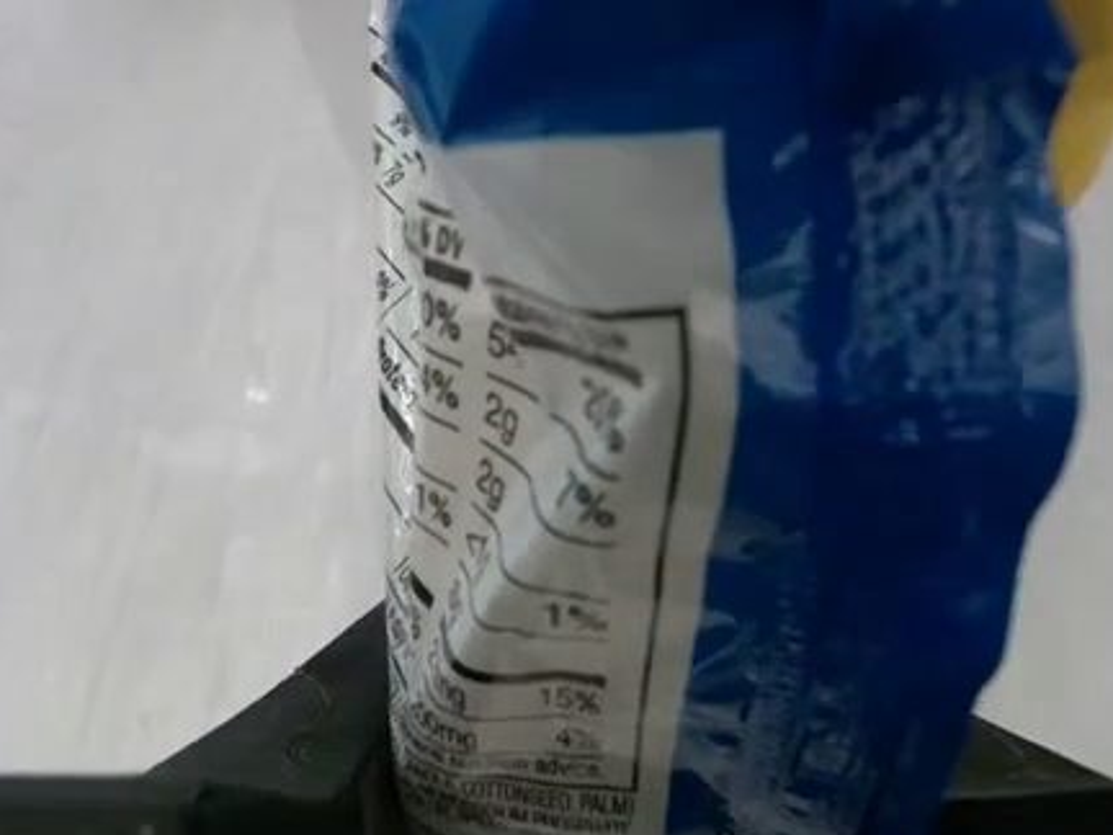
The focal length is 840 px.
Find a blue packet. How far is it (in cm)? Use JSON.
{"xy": [730, 344], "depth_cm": 4.8}
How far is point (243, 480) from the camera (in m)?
0.200
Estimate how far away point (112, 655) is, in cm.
18.7
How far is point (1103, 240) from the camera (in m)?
0.198
